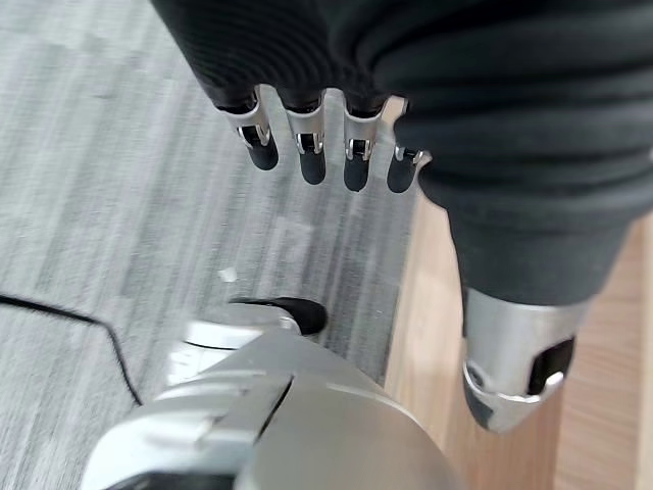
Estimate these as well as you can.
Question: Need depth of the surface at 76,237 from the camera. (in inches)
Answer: Roughly 20.8in.

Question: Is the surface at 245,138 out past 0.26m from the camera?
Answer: No.

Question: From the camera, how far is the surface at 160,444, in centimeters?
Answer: Roughly 10.4cm.

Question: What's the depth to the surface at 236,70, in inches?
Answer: Roughly 3.2in.

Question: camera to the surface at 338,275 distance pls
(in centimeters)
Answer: Roughly 61.7cm.

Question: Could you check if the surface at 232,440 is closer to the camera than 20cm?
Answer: Yes.

